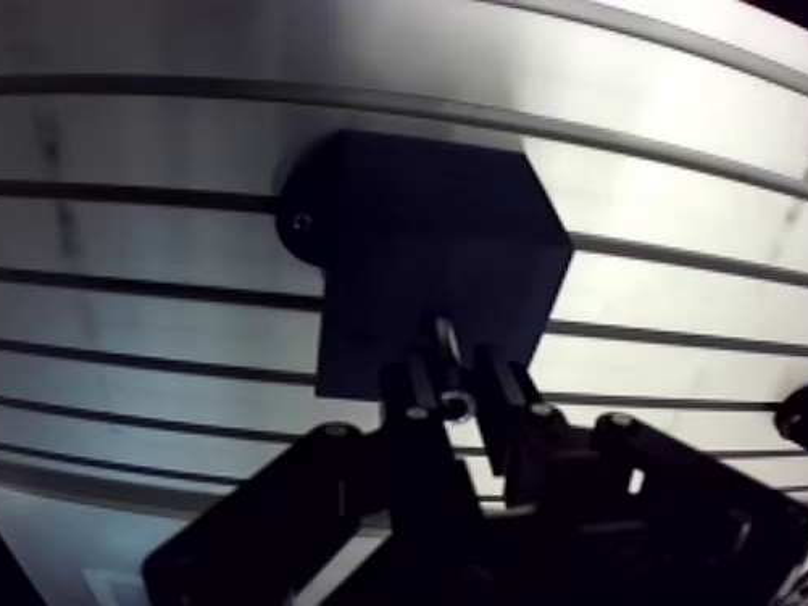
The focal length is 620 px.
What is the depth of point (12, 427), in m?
0.354
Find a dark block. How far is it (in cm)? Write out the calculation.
Pixel: (445, 240)
Edge pixels: (324, 271), (565, 232)
Size in pixels = sqrt((565 - 324)^2 + (271 - 232)^2) = 244 px
True size ≈ 7.7 cm
Distance = focal length * true size / size in pixels = 620 * 7.7 / 244 = 19.6 cm
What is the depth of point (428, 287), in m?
0.190
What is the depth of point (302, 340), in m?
0.300
